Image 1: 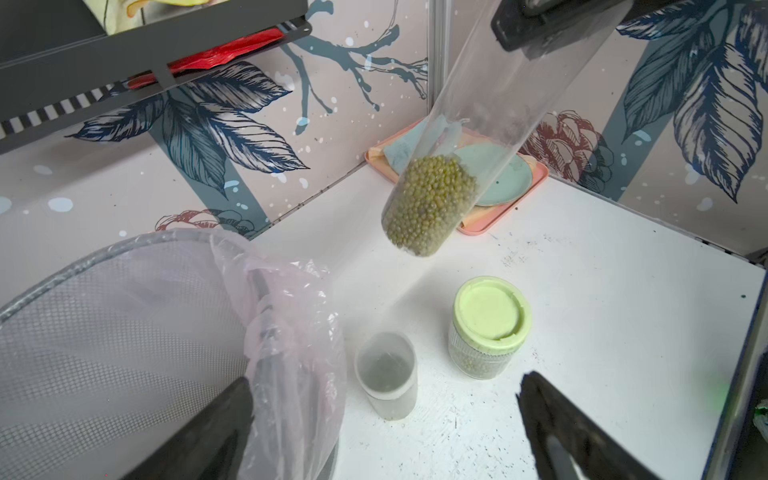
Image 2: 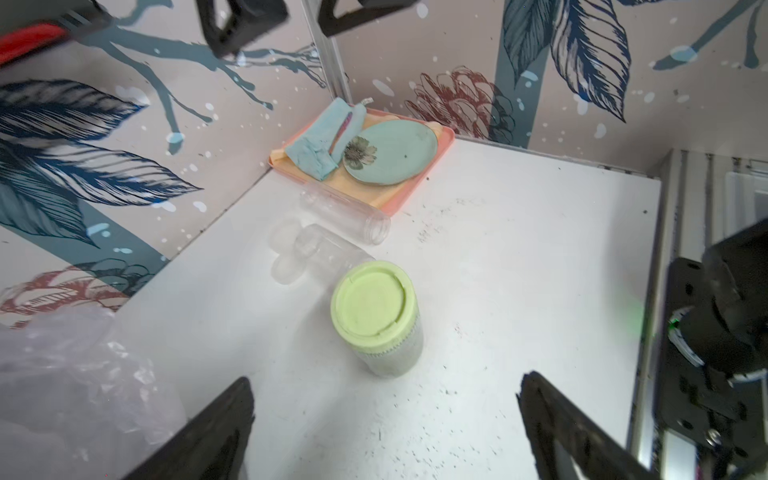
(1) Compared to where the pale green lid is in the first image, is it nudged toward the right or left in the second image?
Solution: left
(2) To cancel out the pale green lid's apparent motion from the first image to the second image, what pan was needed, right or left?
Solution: left
